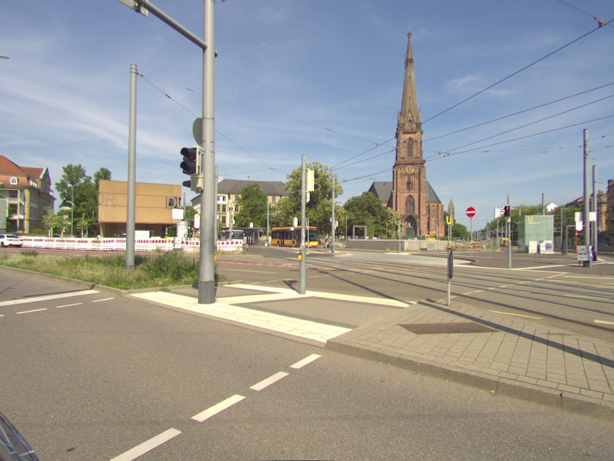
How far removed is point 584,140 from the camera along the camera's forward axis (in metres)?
22.2

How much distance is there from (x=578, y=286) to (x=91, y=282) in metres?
14.5

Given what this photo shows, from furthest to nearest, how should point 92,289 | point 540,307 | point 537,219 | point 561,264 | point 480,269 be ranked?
point 537,219 → point 561,264 → point 480,269 → point 92,289 → point 540,307

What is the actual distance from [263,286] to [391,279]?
468cm

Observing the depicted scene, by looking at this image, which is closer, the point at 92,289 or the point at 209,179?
the point at 209,179

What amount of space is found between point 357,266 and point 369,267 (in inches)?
39.0

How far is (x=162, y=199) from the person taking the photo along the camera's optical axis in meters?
46.1

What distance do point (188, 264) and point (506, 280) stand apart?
11094 millimetres

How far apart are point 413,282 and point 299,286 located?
3.84 m

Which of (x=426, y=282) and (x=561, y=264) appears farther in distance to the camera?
(x=561, y=264)

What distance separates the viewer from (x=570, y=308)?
26.0 ft

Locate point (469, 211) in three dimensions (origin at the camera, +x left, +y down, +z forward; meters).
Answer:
(-9.23, -1.05, 21.99)

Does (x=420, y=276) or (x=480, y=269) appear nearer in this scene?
(x=420, y=276)

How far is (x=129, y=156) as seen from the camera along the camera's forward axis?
42.7 feet

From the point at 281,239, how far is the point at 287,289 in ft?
151

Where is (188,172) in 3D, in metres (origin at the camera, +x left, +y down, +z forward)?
(2.41, -1.14, 7.71)

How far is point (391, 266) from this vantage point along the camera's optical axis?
68.1ft

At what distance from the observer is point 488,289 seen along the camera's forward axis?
442 inches

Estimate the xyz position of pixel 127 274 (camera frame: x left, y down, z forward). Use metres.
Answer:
(5.78, 1.36, 12.23)

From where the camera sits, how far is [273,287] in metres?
11.4

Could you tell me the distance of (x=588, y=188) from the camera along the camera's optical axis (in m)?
22.1

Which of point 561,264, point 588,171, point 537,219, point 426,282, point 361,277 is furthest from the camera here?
point 537,219

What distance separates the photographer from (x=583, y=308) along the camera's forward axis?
8.01 meters
